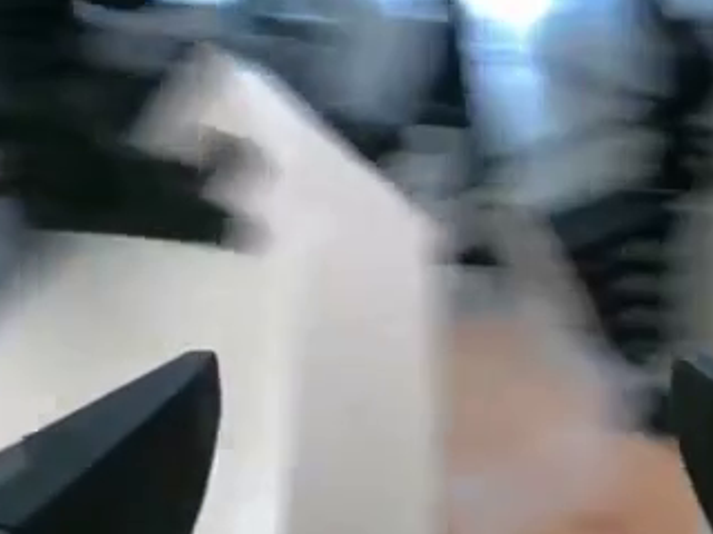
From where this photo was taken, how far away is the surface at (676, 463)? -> approximately 18.0 inches
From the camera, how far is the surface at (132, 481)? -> approximately 3.1 inches
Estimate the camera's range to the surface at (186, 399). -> approximately 3.7 inches
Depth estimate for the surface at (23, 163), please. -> approximately 9.6 inches
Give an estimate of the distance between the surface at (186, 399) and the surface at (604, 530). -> approximately 15.9 inches
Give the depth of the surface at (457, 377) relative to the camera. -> approximately 22.4 inches
